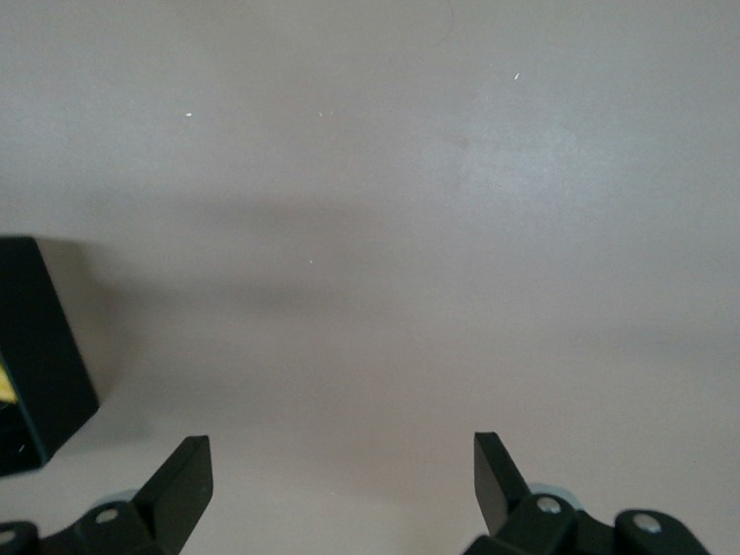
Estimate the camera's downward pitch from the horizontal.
78 degrees
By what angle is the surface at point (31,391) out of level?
85 degrees
